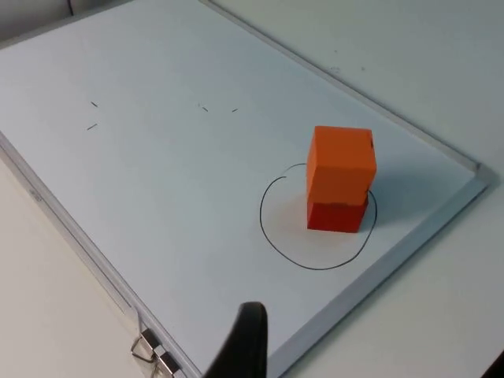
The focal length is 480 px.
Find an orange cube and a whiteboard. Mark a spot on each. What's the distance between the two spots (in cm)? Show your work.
Orange cube: pixel (342, 163), depth ≈ 40.2 cm
Whiteboard: pixel (154, 118), depth ≈ 57.9 cm
Offset in the image plane ≈ 20.3 cm
Depth offset = 57.9 - 40.2 = 17.7 cm
Distance = sqrt(offset in the image plane^2 + depth offset^2) = sqrt(20.3^2 + 17.7^2) = 26.9 cm
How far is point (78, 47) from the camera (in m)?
0.67
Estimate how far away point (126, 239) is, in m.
0.47
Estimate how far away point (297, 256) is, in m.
0.46
